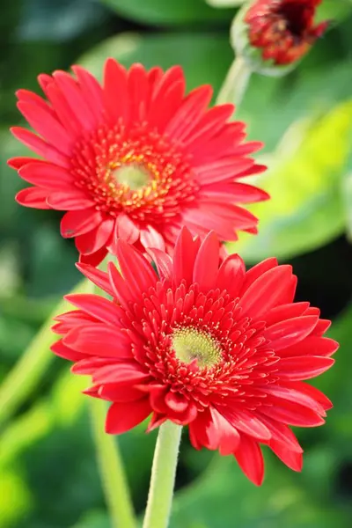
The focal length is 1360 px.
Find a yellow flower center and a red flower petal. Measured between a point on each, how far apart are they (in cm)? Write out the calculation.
Yellow flower center: pixel (196, 347), depth ≈ 48.4 cm
Red flower petal: pixel (96, 339), depth ≈ 44.6 cm
Gap in the image plane ≈ 3.4 cm
Depth gap = 48.4 - 44.6 = 3.8 cm
Straight-line distance = √(gap in the image plane² + depth gap²) = √(3.4² + 3.8²) = 5.1 cm
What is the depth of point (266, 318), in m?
0.48
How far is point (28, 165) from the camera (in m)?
0.51
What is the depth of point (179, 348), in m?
0.48
